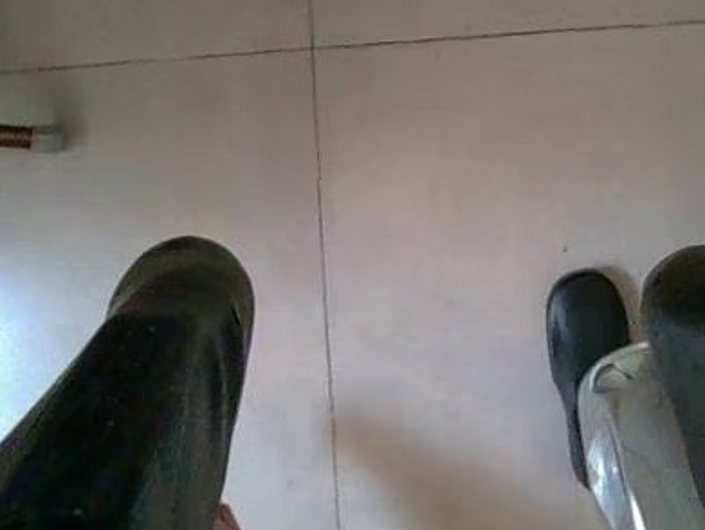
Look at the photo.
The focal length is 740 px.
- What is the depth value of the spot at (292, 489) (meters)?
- ~0.726 meters
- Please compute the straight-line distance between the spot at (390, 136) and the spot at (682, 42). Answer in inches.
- ~10.4 inches
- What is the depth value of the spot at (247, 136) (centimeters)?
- ~68.0 centimeters
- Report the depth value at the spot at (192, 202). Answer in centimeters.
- ~70.0 centimeters
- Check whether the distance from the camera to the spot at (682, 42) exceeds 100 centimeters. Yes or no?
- No
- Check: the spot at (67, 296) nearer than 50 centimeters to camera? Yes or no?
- No
